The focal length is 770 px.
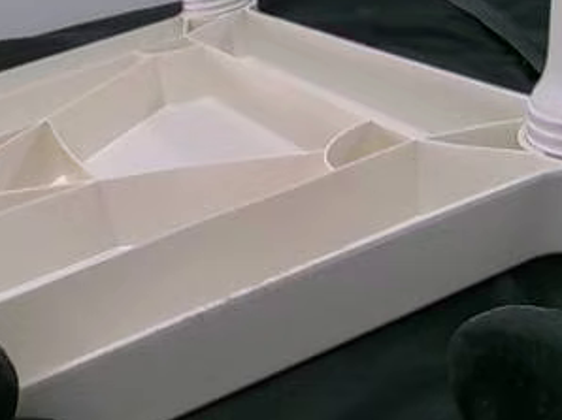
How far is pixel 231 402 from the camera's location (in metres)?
0.22

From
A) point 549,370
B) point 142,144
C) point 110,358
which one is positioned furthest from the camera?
point 142,144

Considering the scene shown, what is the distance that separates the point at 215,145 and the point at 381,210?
0.15 meters

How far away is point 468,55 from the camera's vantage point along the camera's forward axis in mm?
465

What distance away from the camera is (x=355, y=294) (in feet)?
0.76

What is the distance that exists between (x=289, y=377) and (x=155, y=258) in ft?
0.18

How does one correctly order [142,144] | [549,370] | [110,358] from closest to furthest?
[549,370] < [110,358] < [142,144]

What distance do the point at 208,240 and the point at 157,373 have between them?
0.06m

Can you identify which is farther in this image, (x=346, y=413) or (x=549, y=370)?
(x=346, y=413)

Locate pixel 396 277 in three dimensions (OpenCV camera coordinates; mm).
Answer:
(34, 21, 237)

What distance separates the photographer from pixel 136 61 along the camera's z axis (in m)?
0.47

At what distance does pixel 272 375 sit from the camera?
9.10 inches

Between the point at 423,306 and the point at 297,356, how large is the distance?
0.151ft

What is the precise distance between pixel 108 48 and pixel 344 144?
8.48 inches

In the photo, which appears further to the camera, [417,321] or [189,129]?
[189,129]

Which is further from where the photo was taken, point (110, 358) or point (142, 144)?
point (142, 144)

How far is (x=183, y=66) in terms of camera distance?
0.47 m

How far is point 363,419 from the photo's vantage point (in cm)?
21.5

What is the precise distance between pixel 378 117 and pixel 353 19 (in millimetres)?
224

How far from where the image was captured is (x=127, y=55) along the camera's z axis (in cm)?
47.2

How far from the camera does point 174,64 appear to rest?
471mm

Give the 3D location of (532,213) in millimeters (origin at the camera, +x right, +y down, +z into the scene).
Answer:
(78, 2, 253)

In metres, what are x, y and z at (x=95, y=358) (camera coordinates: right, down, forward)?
(-0.050, 0.040, 0.199)
